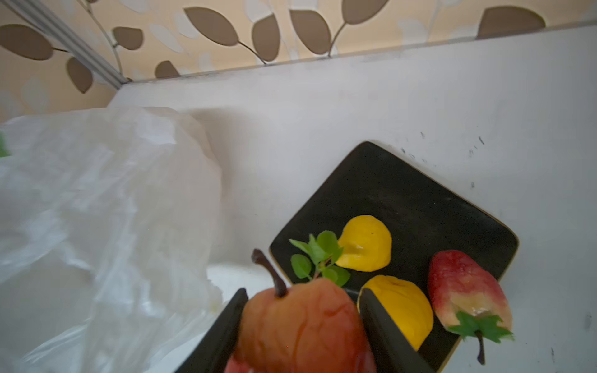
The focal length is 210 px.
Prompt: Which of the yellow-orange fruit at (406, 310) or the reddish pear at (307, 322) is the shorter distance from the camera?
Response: reddish pear

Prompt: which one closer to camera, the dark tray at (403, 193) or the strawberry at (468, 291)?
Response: strawberry

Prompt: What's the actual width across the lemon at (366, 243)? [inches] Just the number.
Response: 2.1

